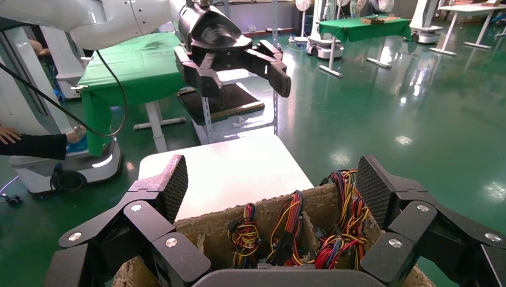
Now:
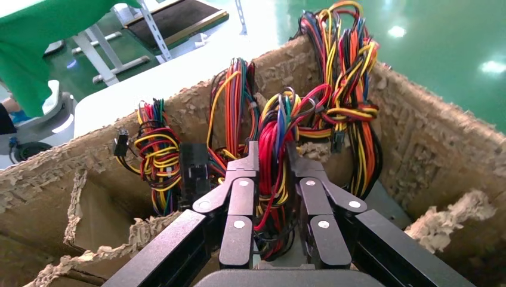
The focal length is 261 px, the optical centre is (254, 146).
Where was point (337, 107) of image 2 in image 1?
[347, 234]
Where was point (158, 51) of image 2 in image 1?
[202, 122]
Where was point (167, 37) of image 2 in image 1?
[212, 113]
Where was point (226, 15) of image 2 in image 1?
[262, 106]
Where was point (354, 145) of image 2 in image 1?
[353, 255]
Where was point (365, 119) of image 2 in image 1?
[361, 244]
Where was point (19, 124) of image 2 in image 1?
[69, 154]
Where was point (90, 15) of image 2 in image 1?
[165, 92]
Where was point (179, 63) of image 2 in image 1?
[227, 146]
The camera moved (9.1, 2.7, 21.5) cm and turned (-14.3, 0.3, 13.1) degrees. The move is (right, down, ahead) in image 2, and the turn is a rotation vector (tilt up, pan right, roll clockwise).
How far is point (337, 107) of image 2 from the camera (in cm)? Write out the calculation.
Match in image 1: (347, 234)
Lens distortion: small
With the camera's turn undone = (347, 234) rotated by (14.3, -0.3, -13.1) degrees = (351, 144)
Parallax in y = 144 - 107 = 37 px
Pixels from centre = 144 - 146 = -2 px
Depth = (focal length * move down - pixels from centre * move ahead) / parallax = (261 * 2.7 - (-2) * 21.5) / 37 = (704.7 - (-43)) / 37 = 747.7 / 37 = 20.2 cm
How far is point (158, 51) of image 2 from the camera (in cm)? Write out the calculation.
Match in image 1: (202, 122)
Lens distortion: small
With the camera's turn undone = (202, 122) rotated by (14.3, -0.3, -13.1) degrees = (186, 67)
Parallax in x = 186 - 158 = 28 px
Pixels from centre = 186 - 254 = -68 px
Depth = (focal length * move right - pixels from centre * move ahead) / parallax = (261 * 9.1 - (-68) * 21.5) / 28 = (2375.1 - (-1462)) / 28 = 3837.1 / 28 = 137.0 cm
